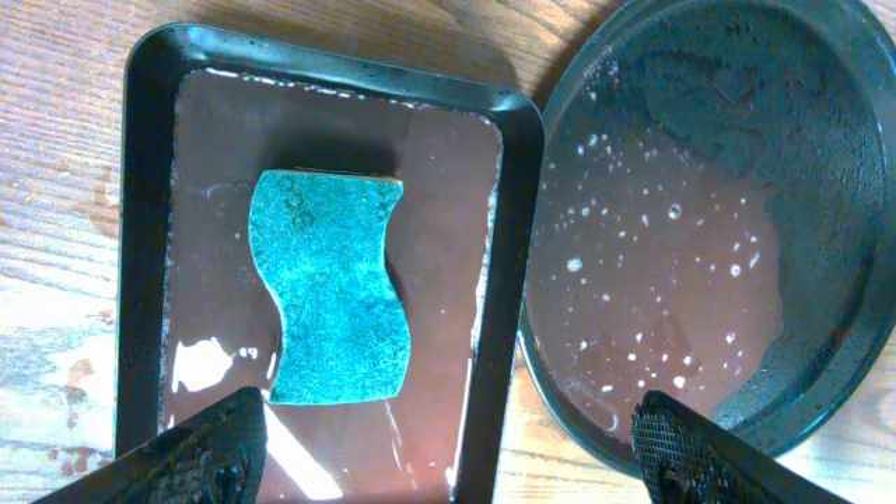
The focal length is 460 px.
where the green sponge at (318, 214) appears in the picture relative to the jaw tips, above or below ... above
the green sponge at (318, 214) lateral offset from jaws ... left: 6.1 cm
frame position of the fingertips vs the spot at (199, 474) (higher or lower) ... higher
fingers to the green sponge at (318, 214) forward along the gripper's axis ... 13.0 cm
